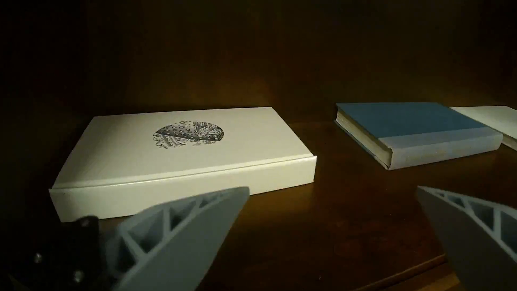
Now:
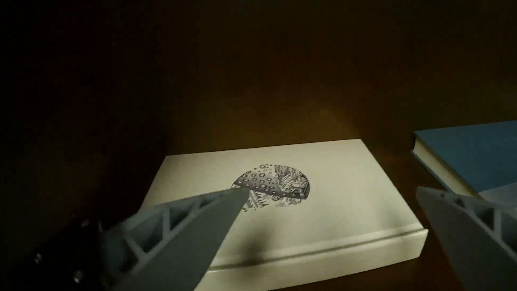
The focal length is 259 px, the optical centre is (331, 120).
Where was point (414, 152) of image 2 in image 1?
[336, 121]
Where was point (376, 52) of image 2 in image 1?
[303, 35]
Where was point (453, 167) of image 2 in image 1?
[361, 124]
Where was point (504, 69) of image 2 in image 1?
[409, 58]
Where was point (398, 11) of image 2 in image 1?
[321, 3]
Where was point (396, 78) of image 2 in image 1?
[320, 57]
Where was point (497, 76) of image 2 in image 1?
[403, 64]
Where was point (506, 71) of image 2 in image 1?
[410, 60]
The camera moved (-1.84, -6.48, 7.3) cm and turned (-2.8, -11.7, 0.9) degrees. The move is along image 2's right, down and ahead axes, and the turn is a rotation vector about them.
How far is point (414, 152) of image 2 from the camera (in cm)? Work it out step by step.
Same point in image 1: (336, 121)
Lens distortion: small
Without the rotation = (336, 121) rotated by (2.8, 11.7, -0.9) degrees = (390, 108)
Shift in y = 108 - 152 = -44 px
Pixels from centre = 108 - 120 = -12 px
Depth = (focal length * move down - pixels from centre * move ahead) / shift = (259 * (-6.48) - (-12) * 7.3) / (-44) = (-1678.32 - (-87.6)) / (-44) = -1590.72 / (-44) = 36.2 cm
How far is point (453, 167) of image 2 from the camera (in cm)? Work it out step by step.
Same point in image 1: (361, 124)
Lens distortion: small
Without the rotation = (361, 124) rotated by (2.8, 11.7, -0.9) degrees = (417, 110)
Shift in y = 110 - 167 = -57 px
Pixels from centre = 110 - 120 = -10 px
Depth = (focal length * move down - pixels from centre * move ahead) / shift = (259 * (-6.48) - (-10) * 7.3) / (-57) = (-1678.32 - (-73)) / (-57) = -1605.32 / (-57) = 28.2 cm
